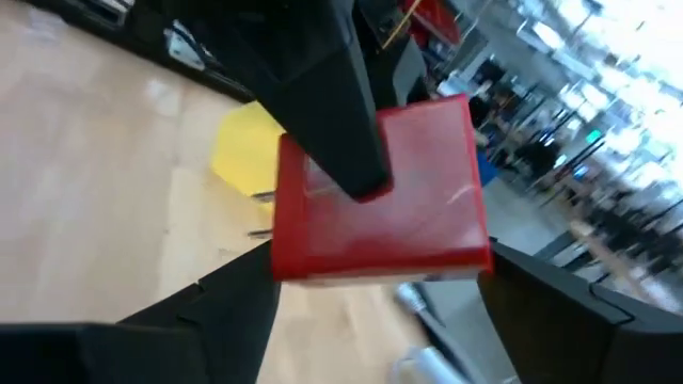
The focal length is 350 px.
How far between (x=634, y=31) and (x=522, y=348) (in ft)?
16.381

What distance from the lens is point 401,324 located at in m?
0.381

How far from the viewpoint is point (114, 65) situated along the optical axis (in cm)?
40.5

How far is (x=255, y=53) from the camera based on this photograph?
2.86 inches

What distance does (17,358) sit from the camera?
0.036m

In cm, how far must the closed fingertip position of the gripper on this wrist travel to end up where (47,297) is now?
21.9

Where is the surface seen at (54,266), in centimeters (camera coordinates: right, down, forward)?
(-18.7, 4.7, 22.2)

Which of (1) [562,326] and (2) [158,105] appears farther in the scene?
(2) [158,105]

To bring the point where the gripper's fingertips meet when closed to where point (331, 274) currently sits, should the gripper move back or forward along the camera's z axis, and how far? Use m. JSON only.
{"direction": "back", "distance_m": 0.023}

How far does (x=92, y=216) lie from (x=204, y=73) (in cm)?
29.2

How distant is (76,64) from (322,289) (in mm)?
357

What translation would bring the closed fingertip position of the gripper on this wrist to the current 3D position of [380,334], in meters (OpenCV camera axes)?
(0.028, 0.126, 0.244)

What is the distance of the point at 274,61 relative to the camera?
0.074 metres

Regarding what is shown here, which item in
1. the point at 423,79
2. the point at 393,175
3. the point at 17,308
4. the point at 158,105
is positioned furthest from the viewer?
the point at 158,105

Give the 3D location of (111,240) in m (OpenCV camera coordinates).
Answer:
(-0.173, 0.035, 0.256)

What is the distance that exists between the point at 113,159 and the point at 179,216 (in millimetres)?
79

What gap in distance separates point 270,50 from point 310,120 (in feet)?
0.056

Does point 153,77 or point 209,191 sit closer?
point 209,191

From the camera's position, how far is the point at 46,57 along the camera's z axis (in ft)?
1.145

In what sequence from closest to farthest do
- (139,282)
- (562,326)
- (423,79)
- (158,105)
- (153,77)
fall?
(562,326) < (423,79) < (139,282) < (158,105) < (153,77)

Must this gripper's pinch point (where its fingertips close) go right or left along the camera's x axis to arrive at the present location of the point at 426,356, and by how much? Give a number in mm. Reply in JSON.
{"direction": "right", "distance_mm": 72}

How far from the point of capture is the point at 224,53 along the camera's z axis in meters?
0.073

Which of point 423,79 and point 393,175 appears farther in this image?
point 423,79

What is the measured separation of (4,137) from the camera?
0.263m

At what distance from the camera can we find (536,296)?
0.075 meters

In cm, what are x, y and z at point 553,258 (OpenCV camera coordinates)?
(146.7, 45.4, 239.0)

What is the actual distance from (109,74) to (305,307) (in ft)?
1.122
